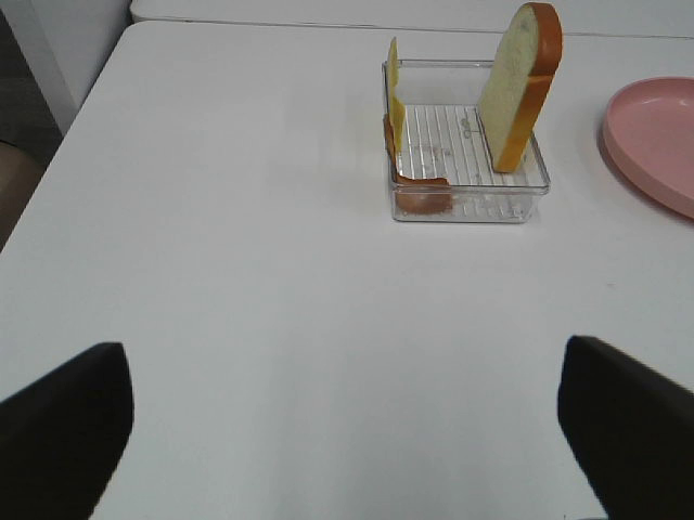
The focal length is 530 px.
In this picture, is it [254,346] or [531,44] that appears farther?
[531,44]

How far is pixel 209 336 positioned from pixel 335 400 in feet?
0.35

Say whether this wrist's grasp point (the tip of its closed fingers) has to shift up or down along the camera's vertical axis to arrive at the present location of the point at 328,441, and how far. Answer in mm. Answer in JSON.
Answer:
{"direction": "down", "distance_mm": 103}

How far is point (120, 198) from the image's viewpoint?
0.49 metres

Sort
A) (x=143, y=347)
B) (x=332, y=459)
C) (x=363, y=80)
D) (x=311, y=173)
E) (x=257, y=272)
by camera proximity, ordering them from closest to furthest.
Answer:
(x=332, y=459), (x=143, y=347), (x=257, y=272), (x=311, y=173), (x=363, y=80)

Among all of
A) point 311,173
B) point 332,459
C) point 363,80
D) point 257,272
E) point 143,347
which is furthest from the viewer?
point 363,80

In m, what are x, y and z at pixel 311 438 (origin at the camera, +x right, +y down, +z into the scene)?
(-0.022, 0.133, 0.353)

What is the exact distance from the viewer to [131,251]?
1.477ft

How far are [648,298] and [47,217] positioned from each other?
0.51 meters

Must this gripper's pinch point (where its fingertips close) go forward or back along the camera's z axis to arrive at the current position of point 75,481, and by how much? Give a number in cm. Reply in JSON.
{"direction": "back", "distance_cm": 2.3}

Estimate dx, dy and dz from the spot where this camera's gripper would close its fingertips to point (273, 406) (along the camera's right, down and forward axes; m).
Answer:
(-0.048, 0.085, 0.245)

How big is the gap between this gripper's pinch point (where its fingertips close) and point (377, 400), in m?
0.26

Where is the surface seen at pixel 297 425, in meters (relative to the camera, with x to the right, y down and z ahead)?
(-0.032, 0.126, 0.358)

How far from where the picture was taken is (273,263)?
44.6 centimetres

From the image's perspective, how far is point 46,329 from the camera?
400 mm

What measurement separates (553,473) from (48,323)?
0.37 meters

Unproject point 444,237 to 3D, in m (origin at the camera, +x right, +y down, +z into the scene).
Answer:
(0.087, 0.001, 0.470)

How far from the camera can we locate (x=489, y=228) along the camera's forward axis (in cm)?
48.0

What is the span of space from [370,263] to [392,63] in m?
0.20

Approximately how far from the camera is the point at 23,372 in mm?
377

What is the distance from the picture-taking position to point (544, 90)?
1.490 ft

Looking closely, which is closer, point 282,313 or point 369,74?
point 282,313

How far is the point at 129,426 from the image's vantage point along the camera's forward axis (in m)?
0.12

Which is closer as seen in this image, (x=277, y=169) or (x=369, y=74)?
(x=277, y=169)

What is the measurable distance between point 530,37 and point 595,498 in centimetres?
35.2

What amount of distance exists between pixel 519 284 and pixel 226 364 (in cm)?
24.1

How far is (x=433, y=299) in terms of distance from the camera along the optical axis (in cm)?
42.8
